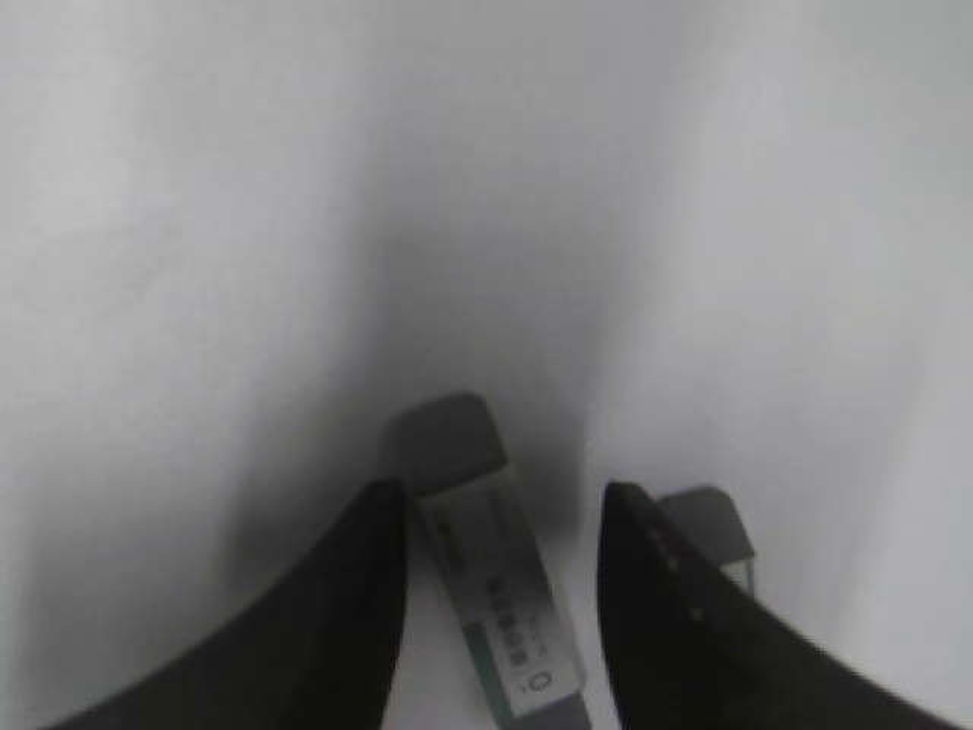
### How far should the fingers shift up or down, in the wrist frame, to be in line with the eraser located at column 494, row 584?
0.7 cm down

### How far is the eraser located at column 494, row 584 from where the picture was taken?
11.9 cm

